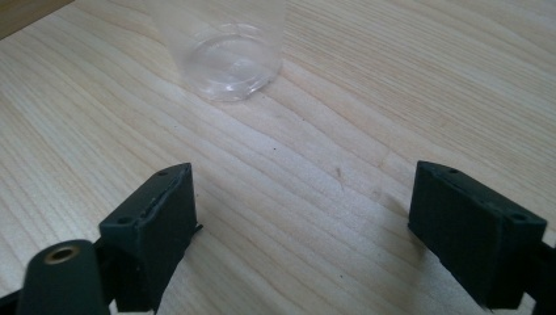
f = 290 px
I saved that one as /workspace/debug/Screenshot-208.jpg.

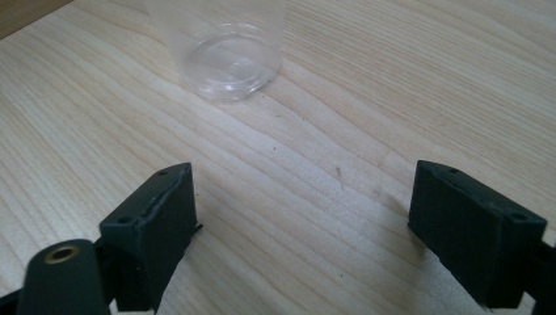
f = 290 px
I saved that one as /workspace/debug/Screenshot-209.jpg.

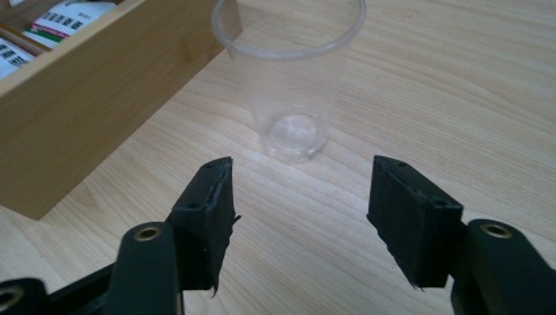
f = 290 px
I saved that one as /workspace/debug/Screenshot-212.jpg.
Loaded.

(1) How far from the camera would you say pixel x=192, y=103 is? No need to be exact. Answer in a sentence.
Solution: The depth of pixel x=192, y=103 is 9 inches.
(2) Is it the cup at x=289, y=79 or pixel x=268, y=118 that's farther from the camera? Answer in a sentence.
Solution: Of the cup at x=289, y=79 and pixel x=268, y=118, the one with the larger depth is pixel x=268, y=118.
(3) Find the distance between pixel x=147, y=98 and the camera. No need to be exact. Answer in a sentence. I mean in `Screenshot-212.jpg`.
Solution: Pixel x=147, y=98 appears at a camera distance of 9 inches.
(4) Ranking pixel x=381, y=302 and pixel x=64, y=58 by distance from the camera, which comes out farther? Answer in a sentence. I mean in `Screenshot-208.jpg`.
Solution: Checking pixel x=381, y=302 against pixel x=64, y=58, the farther from the camera turns out to be pixel x=64, y=58.
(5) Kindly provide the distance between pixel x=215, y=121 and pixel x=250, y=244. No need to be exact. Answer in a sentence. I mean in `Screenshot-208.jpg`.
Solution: The segment joining pixel x=215, y=121 and pixel x=250, y=244 has a length of 2 inches.
